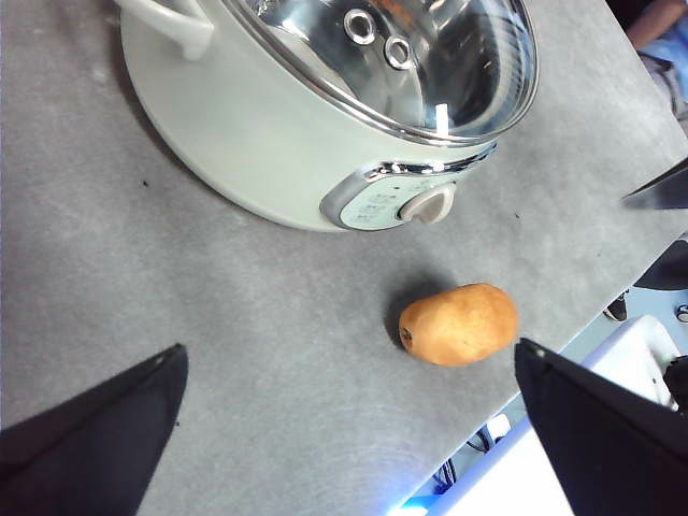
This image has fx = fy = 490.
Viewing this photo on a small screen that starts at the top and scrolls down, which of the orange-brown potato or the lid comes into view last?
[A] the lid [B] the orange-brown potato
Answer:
B
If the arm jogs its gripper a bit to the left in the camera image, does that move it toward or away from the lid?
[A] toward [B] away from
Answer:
B
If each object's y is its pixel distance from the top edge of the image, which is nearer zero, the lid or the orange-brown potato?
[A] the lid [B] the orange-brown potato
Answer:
A
